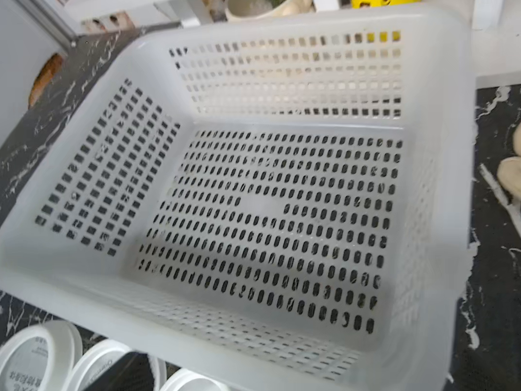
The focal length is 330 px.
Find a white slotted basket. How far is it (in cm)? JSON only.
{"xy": [236, 222], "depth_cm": 33.0}
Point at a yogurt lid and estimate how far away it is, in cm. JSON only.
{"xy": [28, 372], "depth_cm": 24.7}
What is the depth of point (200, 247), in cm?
32.6
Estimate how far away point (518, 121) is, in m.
0.30
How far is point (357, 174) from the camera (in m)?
0.32
